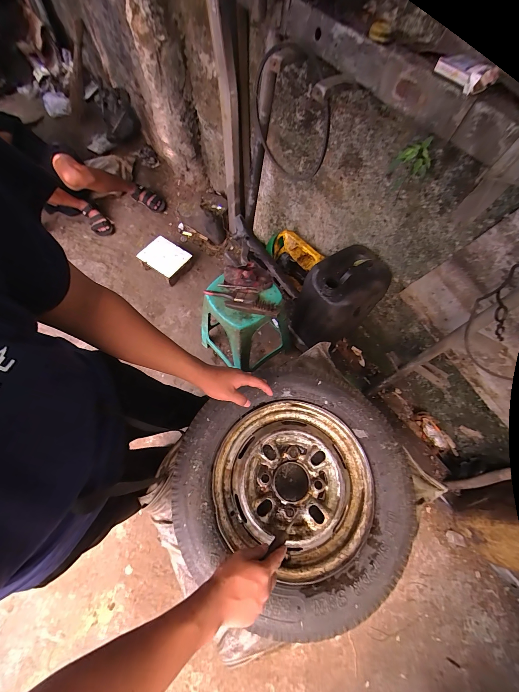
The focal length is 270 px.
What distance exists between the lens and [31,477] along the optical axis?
24.5cm

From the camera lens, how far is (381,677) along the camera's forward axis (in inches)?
35.47

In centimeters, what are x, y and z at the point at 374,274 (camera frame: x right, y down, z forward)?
(40.2, -25.0, 94.5)

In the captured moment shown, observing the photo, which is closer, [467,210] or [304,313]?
[467,210]

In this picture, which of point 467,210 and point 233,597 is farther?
point 467,210

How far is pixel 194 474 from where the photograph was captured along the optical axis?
1.830 feet

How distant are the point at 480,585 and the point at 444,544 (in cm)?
15.9

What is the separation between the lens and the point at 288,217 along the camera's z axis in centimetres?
128.3

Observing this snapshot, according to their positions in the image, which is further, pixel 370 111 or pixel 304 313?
pixel 304 313

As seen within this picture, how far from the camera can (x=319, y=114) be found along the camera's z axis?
852mm

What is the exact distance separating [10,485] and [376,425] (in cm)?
59.3

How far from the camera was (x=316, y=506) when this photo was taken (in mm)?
555

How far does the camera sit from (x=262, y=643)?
1.812 feet

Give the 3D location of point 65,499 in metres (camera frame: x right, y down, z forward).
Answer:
(-0.211, 0.167, 0.296)

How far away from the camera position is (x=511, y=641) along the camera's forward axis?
37.07 inches

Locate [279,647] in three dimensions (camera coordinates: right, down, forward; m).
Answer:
(0.042, 0.625, 0.562)

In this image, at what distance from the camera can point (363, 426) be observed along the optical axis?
0.59 m

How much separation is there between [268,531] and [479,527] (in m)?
0.78

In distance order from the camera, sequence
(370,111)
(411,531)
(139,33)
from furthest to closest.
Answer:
(139,33) > (370,111) > (411,531)

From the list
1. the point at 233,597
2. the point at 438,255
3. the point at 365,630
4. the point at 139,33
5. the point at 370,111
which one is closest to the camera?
the point at 233,597

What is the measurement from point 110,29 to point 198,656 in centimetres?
286.6

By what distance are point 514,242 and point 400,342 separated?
546 millimetres

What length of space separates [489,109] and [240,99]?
0.96m
